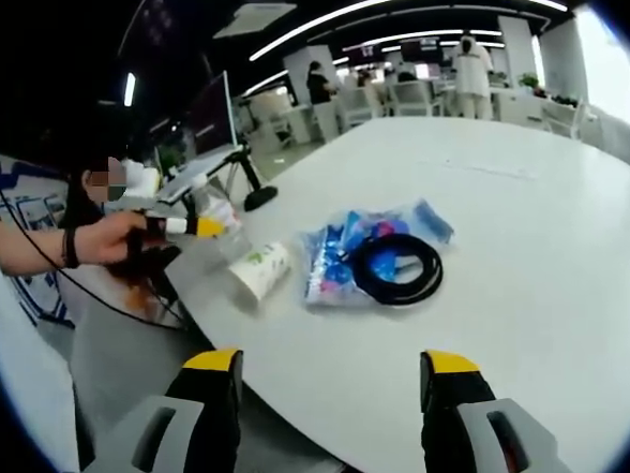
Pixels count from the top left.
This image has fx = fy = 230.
Give a pixel on a blue packet, and its distance along the optical axis in millimeters. (343,252), 287 millimetres
camera to the cup distance pls
[millimeters] Just the number. 290
farther from camera: the spot at (303,373) than the spot at (318,156)? no
